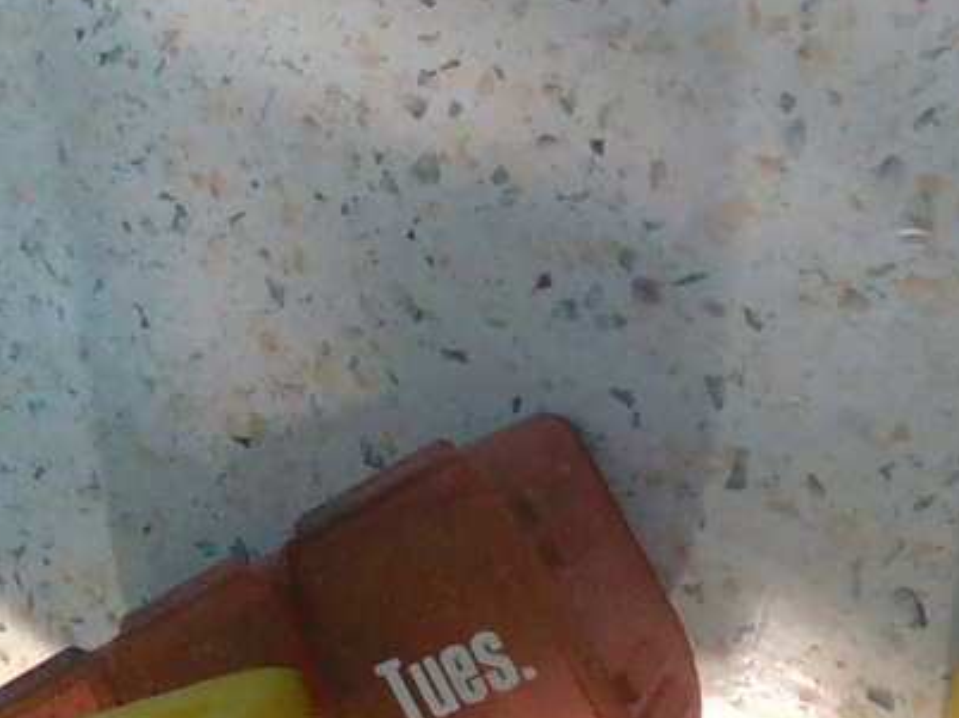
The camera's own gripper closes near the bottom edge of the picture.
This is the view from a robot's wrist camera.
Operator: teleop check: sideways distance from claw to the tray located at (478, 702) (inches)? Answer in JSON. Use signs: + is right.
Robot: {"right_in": -0.5}
